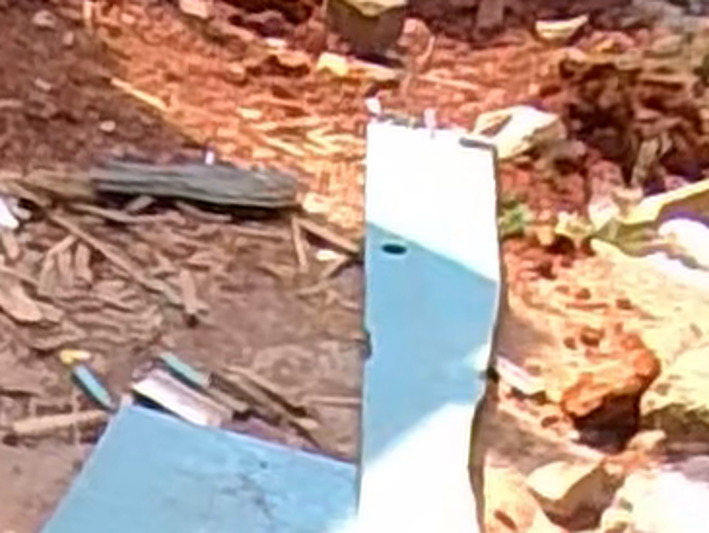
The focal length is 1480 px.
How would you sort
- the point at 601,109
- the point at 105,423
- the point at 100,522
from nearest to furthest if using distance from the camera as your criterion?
the point at 100,522
the point at 105,423
the point at 601,109

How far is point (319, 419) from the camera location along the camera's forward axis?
3.616 ft

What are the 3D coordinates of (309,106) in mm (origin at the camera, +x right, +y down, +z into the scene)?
(-50, -178, 1659)

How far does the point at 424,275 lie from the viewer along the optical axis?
1.312 metres

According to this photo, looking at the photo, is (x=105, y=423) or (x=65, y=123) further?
(x=65, y=123)

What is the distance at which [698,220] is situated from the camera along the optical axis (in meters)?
1.592

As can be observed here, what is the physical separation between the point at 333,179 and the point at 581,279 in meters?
0.296

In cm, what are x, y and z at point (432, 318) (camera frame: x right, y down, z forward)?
(6.4, 4.3, 123.5)

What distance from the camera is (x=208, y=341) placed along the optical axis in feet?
3.833

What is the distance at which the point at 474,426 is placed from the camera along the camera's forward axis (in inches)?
44.48

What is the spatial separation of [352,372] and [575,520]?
0.213 m

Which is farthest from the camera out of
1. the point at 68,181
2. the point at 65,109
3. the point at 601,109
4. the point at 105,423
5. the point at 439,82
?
the point at 439,82

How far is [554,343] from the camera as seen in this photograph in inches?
50.26

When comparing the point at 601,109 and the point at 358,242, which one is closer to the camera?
the point at 358,242

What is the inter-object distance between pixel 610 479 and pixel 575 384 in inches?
4.18

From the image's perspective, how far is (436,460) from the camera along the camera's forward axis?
41.32 inches

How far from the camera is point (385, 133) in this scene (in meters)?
1.648

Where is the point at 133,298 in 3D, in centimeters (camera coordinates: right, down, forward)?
(-18.2, 2.6, 120.9)

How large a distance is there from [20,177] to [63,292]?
0.570 ft

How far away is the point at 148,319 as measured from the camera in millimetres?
1186

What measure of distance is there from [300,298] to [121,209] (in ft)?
0.611

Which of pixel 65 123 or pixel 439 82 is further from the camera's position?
pixel 439 82

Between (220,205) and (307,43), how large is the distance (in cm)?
53.8
